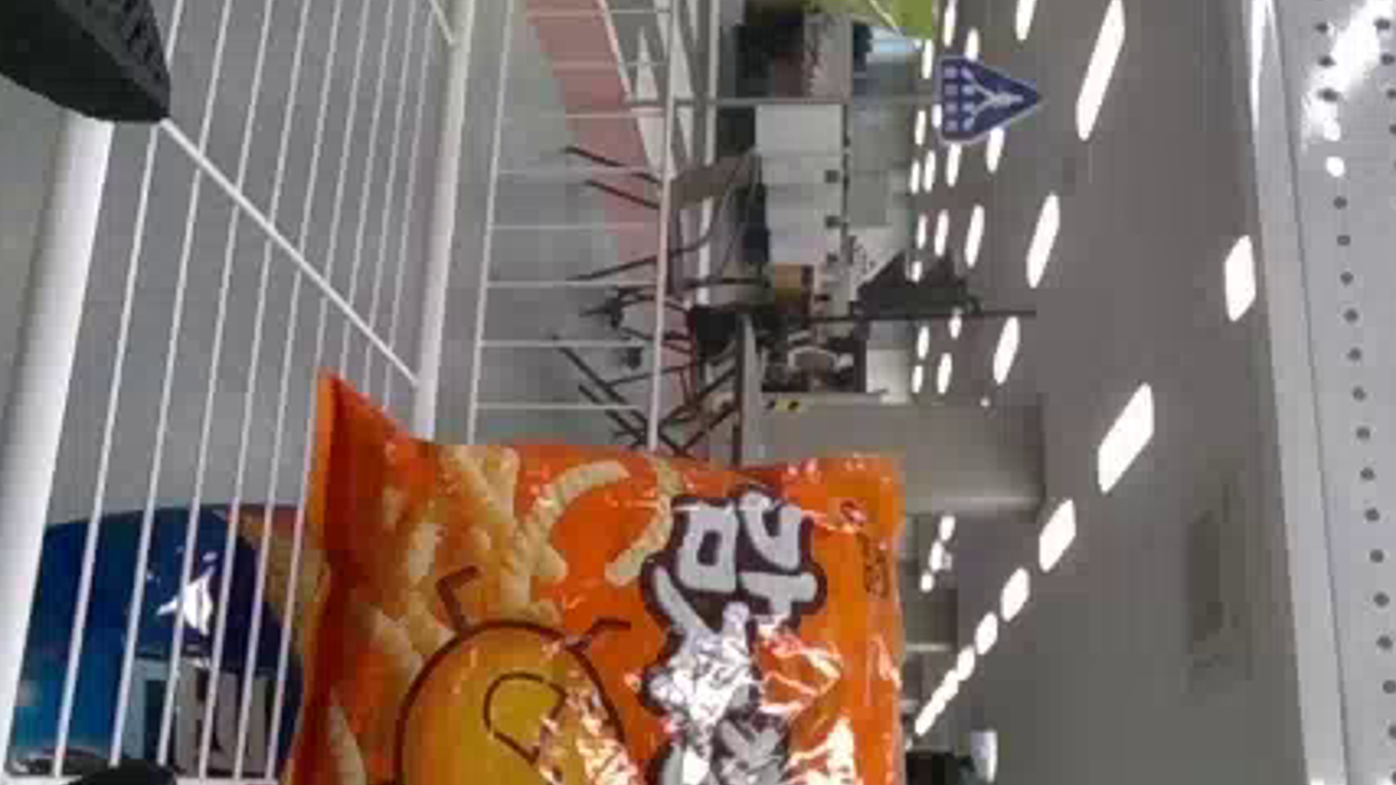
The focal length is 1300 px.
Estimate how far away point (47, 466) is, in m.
0.280
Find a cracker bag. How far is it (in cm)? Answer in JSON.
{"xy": [599, 659], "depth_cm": 42.8}
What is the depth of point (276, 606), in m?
0.463
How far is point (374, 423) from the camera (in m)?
0.438
